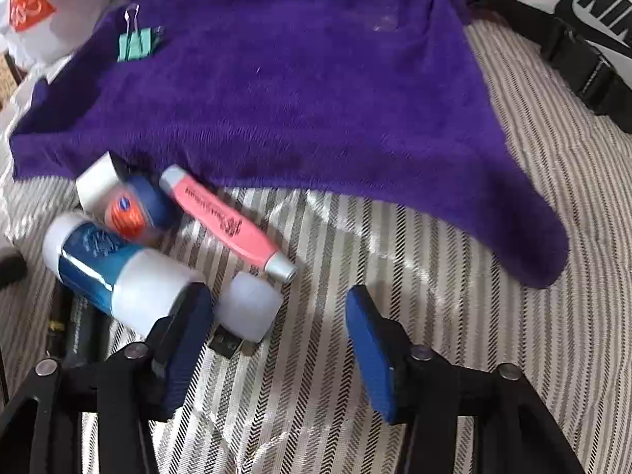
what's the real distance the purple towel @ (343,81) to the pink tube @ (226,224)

0.115 m

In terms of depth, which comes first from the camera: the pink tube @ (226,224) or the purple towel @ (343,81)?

the pink tube

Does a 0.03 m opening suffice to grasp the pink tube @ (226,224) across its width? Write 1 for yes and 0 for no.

1

